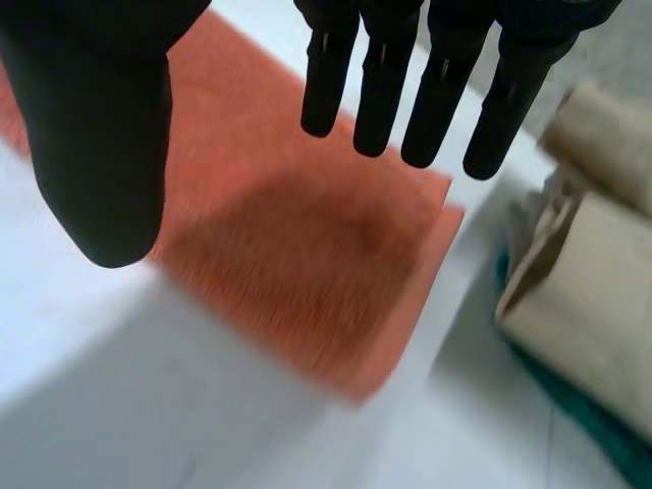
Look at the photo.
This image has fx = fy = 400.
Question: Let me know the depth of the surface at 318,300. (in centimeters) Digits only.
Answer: 19

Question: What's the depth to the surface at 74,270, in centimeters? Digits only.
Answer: 15

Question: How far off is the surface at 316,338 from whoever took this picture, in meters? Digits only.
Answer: 0.18

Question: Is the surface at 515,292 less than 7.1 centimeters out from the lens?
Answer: No

